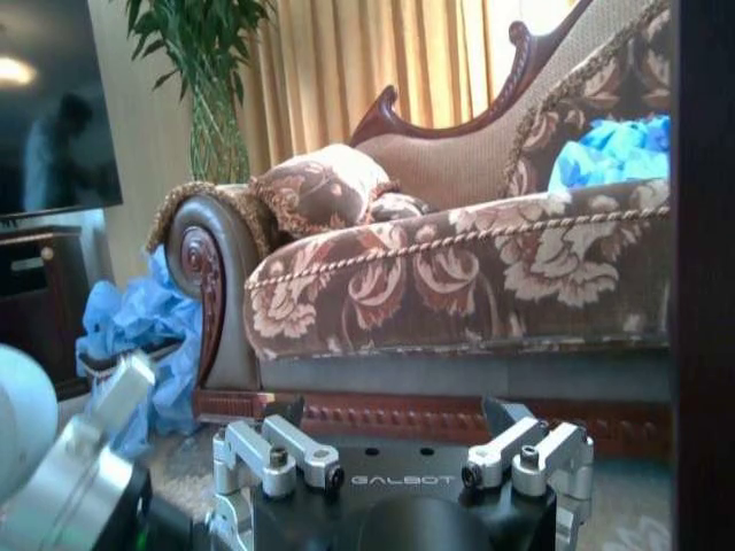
1. Is the surface at 312,176 or is the surface at 114,38 the farther one from the camera?
the surface at 114,38
2. Check whether the distance from the camera to the surface at 187,464 exceeds 90 inches. Reply YES or NO.
NO
3. does the surface at 358,414 exceed 61 inches in distance from the camera
Reply YES or NO.
NO
4. In this picture, how far from the camera is the surface at 680,366? A rough figure will do.
15 inches from the camera.
5. In this picture, how far from the camera is the surface at 273,222? A rough figure will do.
That's 44 inches.
